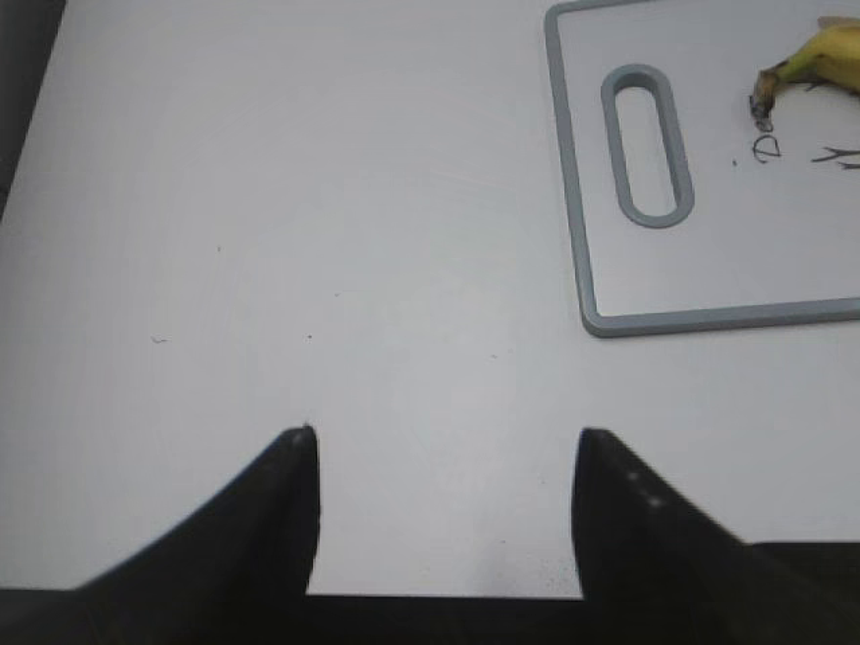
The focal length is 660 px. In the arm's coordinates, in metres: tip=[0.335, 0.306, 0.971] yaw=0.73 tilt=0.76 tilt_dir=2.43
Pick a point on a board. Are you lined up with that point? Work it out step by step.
Board: pixel (712, 316)
Going straight down, the gripper lands at: (489, 542)
Gap right in the image ≈ 0.115 m
Gap up in the image ≈ 0.109 m
Image right, in the arm's axes = (cos(yaw), sin(yaw)) = (cos(0.73), sin(0.73)) = (0.745, 0.667)
Image up, in the arm's axes = (-sin(yaw), cos(yaw)) = (-0.667, 0.745)
Move = gap right × image right + gap up × image up = 0.115 × (0.745, 0.667) + 0.109 × (-0.667, 0.745) = (0.013, 0.158) m
Target = tip + move = (0.335, 0.306) + (0.013, 0.158) = (0.348, 0.464) m
Distance to move = √(0.013² + 0.158²) = 0.159 m
Lined up (within 0.02 m)? 0.159 ≥ 0.02, so no
